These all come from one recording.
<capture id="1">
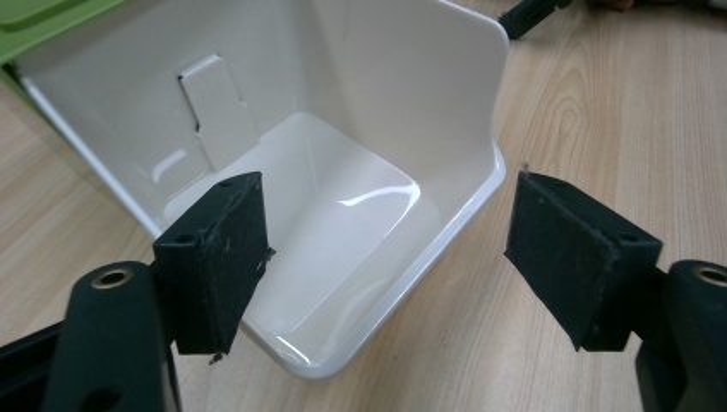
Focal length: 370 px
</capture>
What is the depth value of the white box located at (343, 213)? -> 0.228 m
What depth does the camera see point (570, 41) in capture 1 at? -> 0.321 m
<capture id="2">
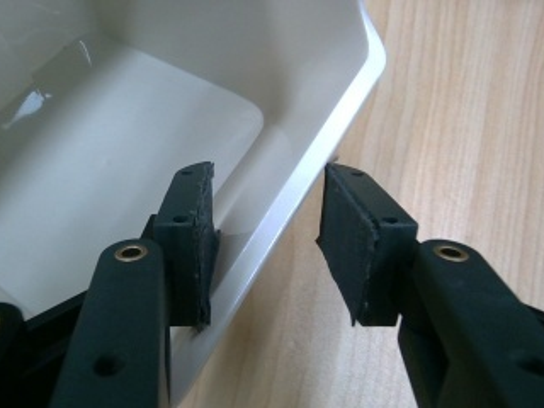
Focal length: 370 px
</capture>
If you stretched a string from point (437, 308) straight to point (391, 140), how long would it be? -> 0.128 m
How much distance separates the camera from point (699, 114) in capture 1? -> 0.267 m
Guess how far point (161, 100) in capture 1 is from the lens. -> 0.201 m
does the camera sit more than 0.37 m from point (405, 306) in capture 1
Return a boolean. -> False
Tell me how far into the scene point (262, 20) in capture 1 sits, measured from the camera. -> 0.223 m
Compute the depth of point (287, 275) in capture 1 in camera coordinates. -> 0.206 m
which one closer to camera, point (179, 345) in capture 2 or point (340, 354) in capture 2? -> Point (179, 345) in capture 2
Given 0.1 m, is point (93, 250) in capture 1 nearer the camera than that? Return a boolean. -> False
